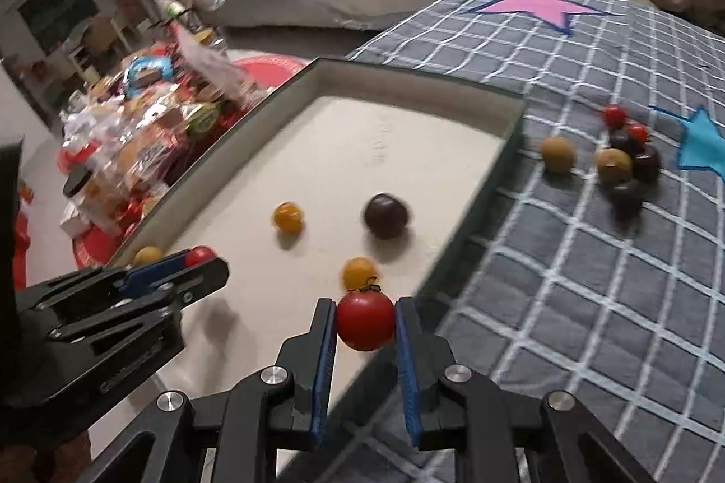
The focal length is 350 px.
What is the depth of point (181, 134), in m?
0.571
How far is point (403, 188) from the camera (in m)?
0.235
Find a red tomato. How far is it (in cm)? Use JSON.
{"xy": [366, 314], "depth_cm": 10.9}
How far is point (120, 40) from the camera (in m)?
3.411
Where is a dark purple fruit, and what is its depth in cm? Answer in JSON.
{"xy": [385, 216], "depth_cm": 19.9}
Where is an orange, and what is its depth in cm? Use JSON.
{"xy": [288, 216], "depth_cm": 22.3}
